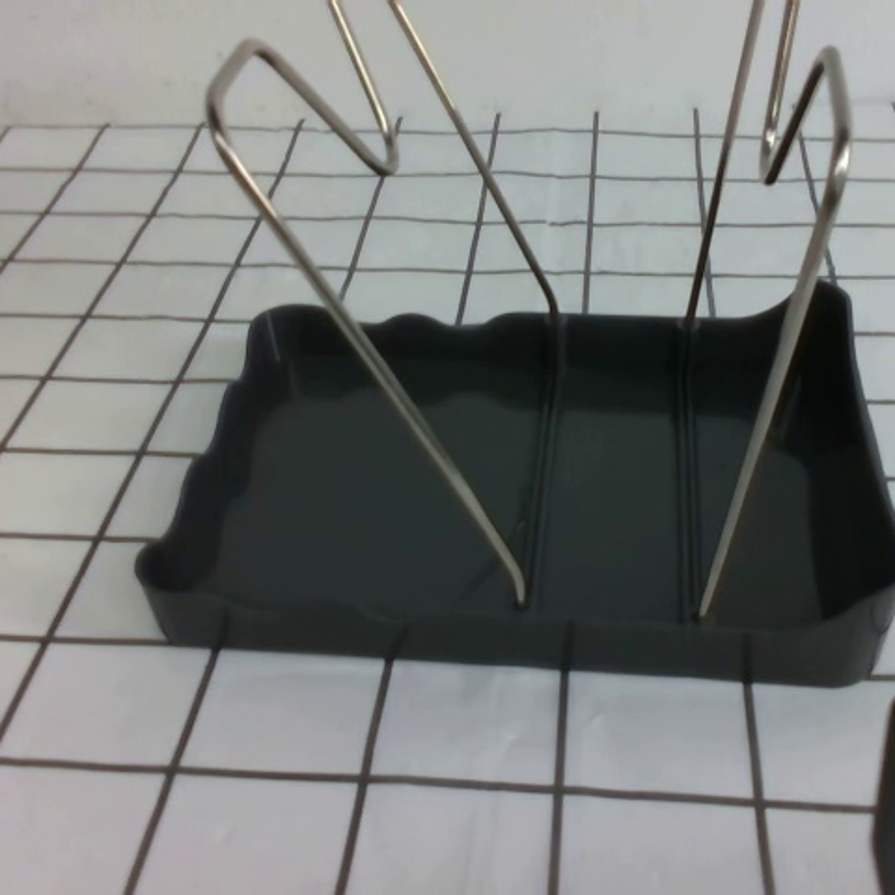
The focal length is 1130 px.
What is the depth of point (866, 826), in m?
0.28
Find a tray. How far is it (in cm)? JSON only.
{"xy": [390, 485], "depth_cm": 37.6}
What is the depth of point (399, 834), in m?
0.28
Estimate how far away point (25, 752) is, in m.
0.30
